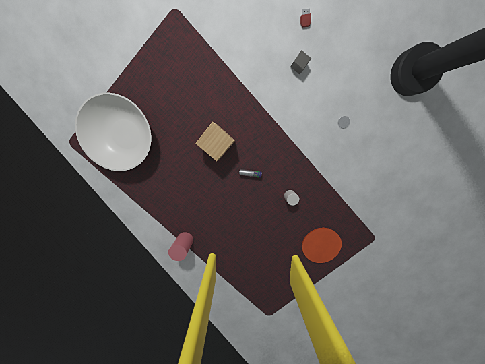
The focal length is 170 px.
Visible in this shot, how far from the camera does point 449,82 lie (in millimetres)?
362

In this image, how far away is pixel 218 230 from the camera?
442 millimetres

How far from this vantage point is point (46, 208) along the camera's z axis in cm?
137.8

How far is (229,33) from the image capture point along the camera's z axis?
1.129 ft

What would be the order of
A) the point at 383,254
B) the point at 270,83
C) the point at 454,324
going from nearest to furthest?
1. the point at 270,83
2. the point at 383,254
3. the point at 454,324

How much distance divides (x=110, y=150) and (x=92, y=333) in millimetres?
2307

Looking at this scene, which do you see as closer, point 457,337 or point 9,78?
point 9,78

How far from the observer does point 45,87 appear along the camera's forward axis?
369 mm

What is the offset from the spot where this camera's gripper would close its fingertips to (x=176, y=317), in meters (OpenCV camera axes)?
(-0.620, 1.212, 1.516)

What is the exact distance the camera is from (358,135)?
388 mm

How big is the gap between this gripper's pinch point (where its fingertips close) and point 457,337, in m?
0.864

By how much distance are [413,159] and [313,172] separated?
9.01 inches

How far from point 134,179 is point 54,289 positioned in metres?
2.069

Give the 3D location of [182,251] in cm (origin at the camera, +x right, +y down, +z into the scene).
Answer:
(-13.5, 15.6, 39.4)

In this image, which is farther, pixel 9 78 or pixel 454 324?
pixel 454 324

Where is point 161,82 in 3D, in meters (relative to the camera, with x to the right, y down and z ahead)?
(-0.168, -0.207, 0.364)

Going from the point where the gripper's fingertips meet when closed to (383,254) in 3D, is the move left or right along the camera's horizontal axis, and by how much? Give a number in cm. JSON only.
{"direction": "right", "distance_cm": 36.2}

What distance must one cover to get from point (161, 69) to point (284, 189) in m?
0.370

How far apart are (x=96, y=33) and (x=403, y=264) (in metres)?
0.891

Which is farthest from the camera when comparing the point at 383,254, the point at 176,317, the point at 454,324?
the point at 176,317

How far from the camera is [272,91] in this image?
36.8 cm

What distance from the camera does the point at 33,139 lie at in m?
1.254

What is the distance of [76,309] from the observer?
5.285ft

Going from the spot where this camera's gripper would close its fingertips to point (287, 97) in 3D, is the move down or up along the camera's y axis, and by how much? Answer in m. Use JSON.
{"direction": "up", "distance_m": 0.233}

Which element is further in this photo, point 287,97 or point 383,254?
point 383,254

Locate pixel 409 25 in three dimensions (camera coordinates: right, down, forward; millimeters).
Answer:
(325, -304, 339)

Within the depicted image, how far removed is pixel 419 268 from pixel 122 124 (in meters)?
0.821
